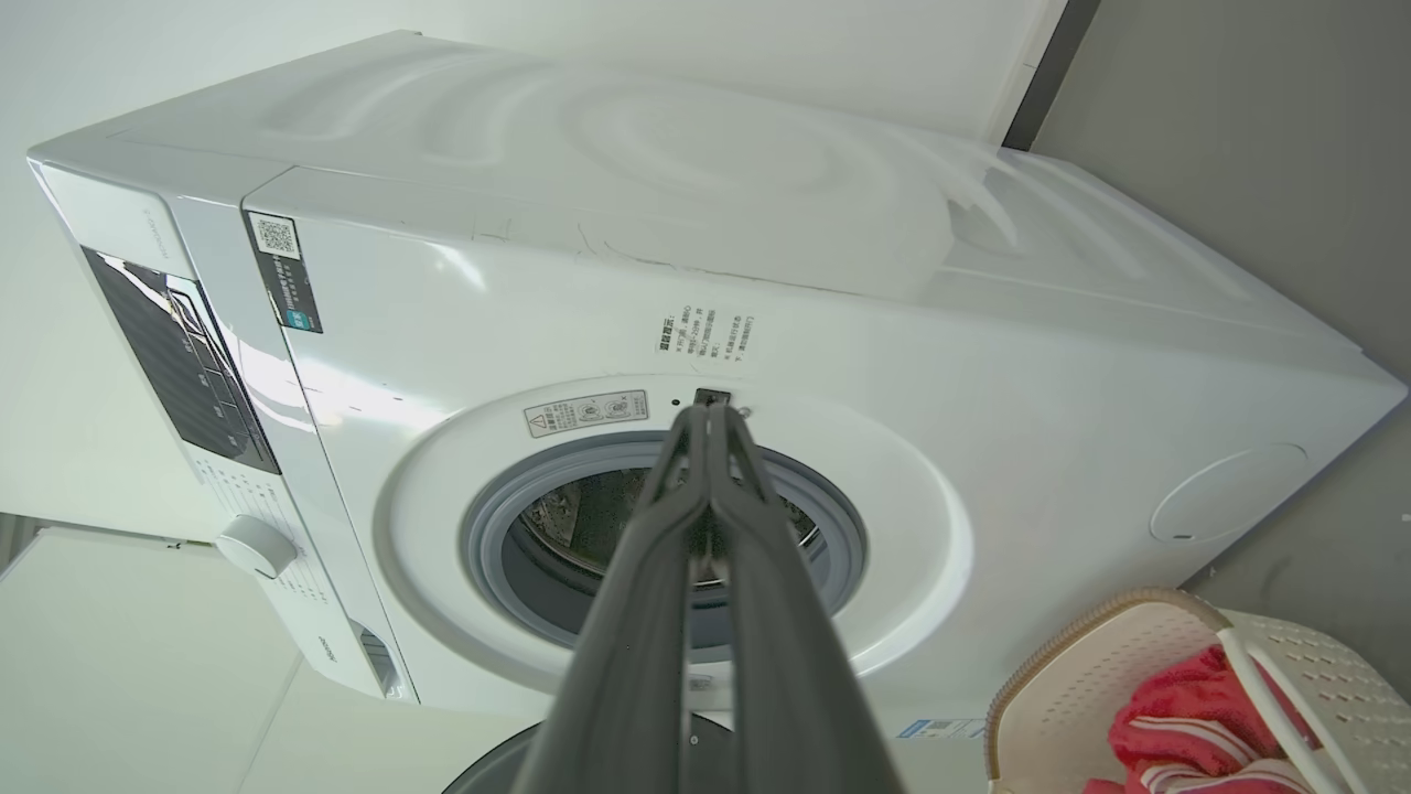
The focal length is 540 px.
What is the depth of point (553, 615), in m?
0.535
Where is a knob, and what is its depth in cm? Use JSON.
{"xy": [251, 544], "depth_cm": 41.0}
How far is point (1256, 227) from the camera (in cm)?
46.8
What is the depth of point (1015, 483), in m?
0.369
